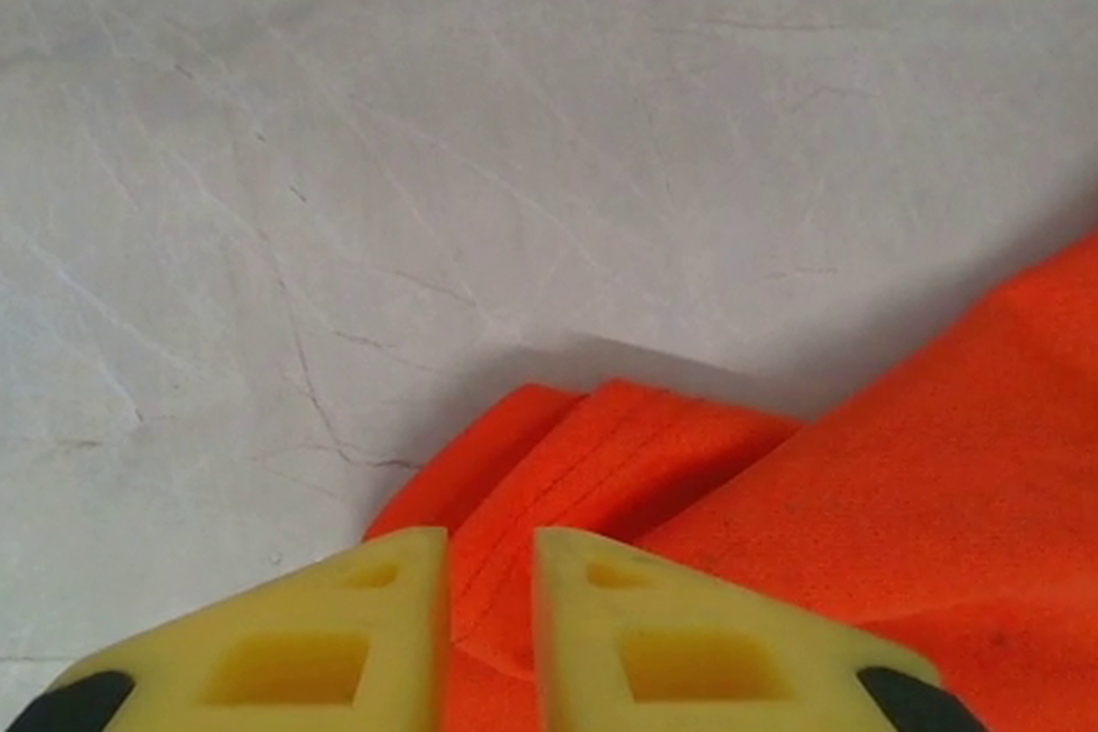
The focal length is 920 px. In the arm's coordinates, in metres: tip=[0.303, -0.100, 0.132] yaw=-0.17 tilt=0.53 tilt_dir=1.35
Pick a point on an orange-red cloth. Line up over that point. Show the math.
Orange-red cloth: pixel (1019, 507)
Spot straight below the gripper: (475, 434)
Error right in the picture ≈ 0.104 m
Error up in the picture ≈ -0.013 m
Picture right, in the arm's axes = (cos(yaw), sin(yaw)) = (cos(-0.17), sin(-0.17)) = (0.986, -0.169)
Picture up, in the arm's axes = (-sin(yaw), cos(yaw)) = (0.169, 0.986)
Move = error right * picture right + error up * picture up = 0.104 * (0.986, -0.169) + (-0.013) * (0.169, 0.986) = (0.100, -0.030) m
Target = tip + move = (0.303, -0.100) + (0.100, -0.030) = (0.403, -0.130) m
Length of the move = sqrt(0.100^2 + (-0.030)^2) = 0.104 m
Lined up before moving (within 0.02 m)? 0.104 >= 0.02, so no
